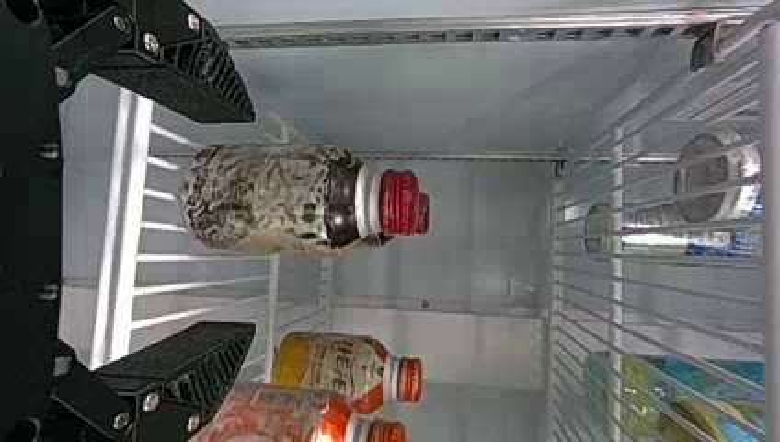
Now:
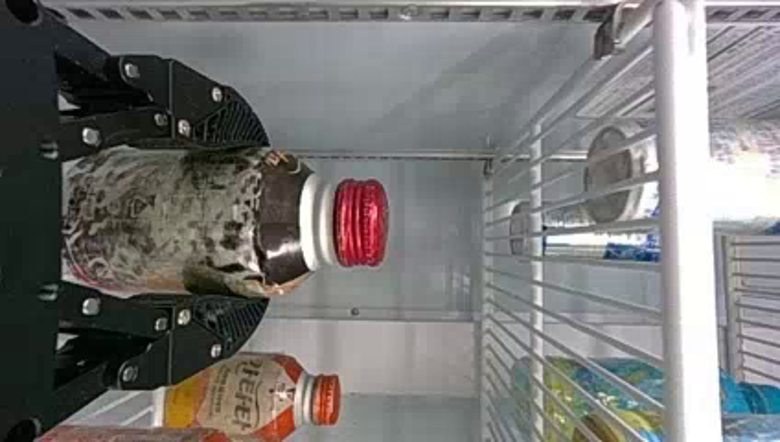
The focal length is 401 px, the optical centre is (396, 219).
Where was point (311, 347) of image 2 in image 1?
[387, 334]
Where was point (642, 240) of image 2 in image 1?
[726, 242]
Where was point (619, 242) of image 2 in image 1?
[699, 243]
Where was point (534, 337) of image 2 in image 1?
[613, 330]
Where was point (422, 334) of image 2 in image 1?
[489, 327]
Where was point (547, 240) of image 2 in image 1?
[625, 239]
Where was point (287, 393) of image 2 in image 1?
[378, 371]
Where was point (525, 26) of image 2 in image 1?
[621, 43]
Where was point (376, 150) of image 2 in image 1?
[450, 152]
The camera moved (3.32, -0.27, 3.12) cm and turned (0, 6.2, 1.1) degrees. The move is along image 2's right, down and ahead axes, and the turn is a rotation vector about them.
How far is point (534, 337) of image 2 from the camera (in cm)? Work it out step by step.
Match in image 1: (613, 330)
Lens distortion: small
With the camera's turn undone = (613, 330) rotated by (0, -6.2, -1.1) degrees = (562, 321)
Disparity in x = 562 - 534 = 28 px
Pixels from centre = 562 - 396 = 166 px
Depth = (focal length * move right - pixels from centre * move ahead) / disparity = (401 * 3.32 - 166 * 3.12) / 28 = (1331.32 - 517.92) / 28 = 813.4 / 28 = 29.1 cm
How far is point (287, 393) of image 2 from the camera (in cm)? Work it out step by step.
Match in image 1: (378, 371)
Lens distortion: small
With the camera's turn undone = (378, 371) rotated by (0, -6.2, -1.1) degrees = (337, 373)
Disparity in x = 337 - 287 = 50 px
Pixels from centre = 337 - 396 = -59 px
Depth = (focal length * move right - pixels from centre * move ahead) / disparity = (401 * 3.32 - (-59) * 3.12) / 50 = (1331.32 - (-184.08)) / 50 = 1515.4 / 50 = 30.3 cm
